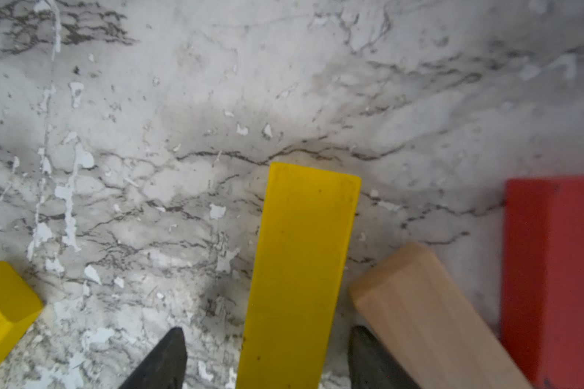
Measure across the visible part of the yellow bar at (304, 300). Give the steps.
Real size ≈ 2.9 cm
Opposite edges: (250, 291), (335, 306)
Size in pixels = √((335 - 250)² + (306 - 291)²) = 86 px
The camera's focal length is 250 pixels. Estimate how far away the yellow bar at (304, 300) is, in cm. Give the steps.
Distance = focal length × real size / size in pixels = 250 × 2.9 / 86 = 8.4 cm
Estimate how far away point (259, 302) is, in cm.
8.5
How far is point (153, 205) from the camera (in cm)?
10.5
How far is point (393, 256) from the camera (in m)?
0.091
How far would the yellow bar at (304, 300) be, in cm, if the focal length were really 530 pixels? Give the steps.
Distance = focal length × real size / size in pixels = 530 × 2.9 / 86 = 17.9 cm
